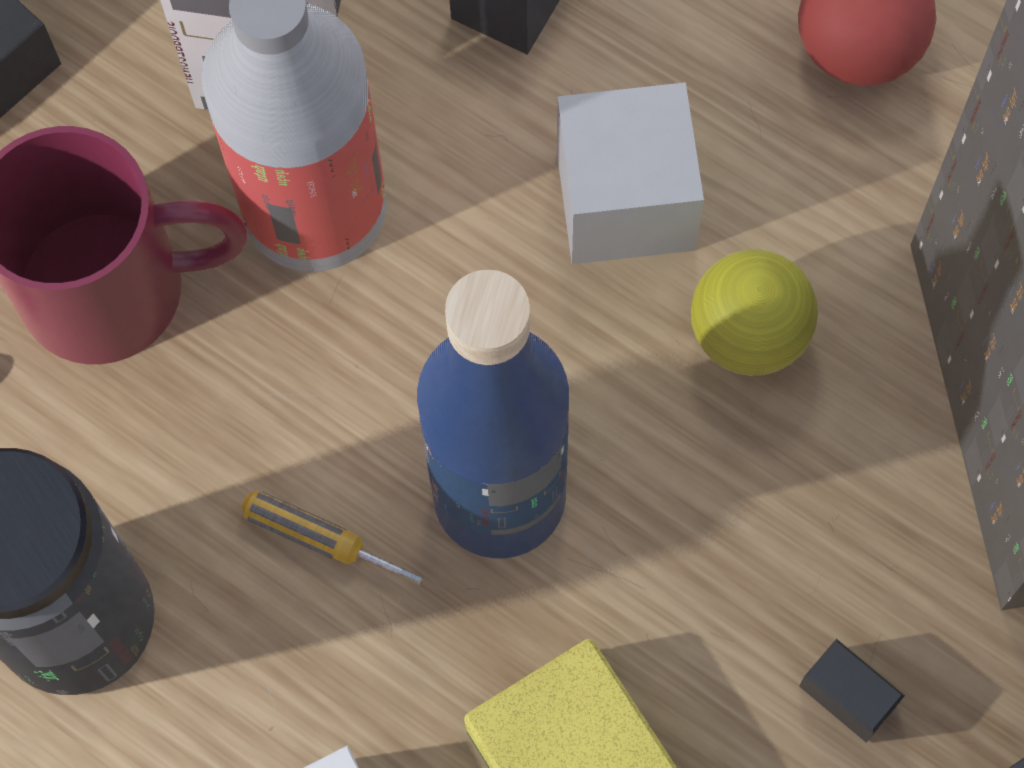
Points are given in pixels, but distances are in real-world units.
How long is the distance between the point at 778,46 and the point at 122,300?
34.1 centimetres

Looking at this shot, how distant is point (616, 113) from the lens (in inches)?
40.12

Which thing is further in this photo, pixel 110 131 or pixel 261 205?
pixel 110 131

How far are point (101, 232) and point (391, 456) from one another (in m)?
0.176

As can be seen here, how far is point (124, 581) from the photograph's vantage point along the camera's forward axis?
0.929 metres

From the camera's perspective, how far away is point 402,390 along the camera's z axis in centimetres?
103.9

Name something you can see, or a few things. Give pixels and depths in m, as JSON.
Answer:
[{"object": "ball", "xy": [754, 312], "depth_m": 0.990}, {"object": "cube", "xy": [629, 173], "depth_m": 1.009}]

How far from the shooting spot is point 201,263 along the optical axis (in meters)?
1.033

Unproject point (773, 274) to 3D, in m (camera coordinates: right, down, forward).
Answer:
(0.115, -0.048, 0.996)

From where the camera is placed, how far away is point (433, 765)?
98.2cm

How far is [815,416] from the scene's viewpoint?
1.032m

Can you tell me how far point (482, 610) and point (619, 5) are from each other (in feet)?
1.010

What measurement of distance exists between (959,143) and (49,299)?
389 millimetres

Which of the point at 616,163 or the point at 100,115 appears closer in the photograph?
the point at 616,163

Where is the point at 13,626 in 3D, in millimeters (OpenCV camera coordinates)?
(-191, 93, 871)

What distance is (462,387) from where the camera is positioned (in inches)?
33.38

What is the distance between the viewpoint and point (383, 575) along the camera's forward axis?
1.010m
